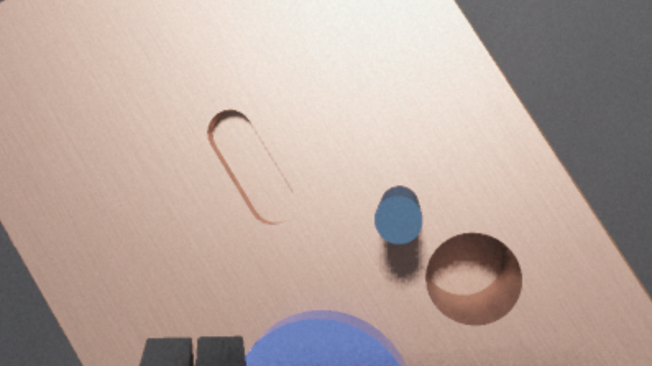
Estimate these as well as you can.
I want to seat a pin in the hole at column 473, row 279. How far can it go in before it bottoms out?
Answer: about 3.6 cm
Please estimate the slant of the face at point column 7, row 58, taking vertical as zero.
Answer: about 90 deg
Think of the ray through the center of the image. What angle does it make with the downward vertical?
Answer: about 7 deg
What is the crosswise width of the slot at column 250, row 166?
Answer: about 1.2 cm
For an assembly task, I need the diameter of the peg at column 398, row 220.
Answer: about 0.9 cm
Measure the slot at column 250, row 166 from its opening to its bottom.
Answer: about 0.6 cm
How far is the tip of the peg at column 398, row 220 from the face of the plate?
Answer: about 3.5 cm
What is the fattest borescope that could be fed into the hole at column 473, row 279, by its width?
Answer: about 2.2 cm
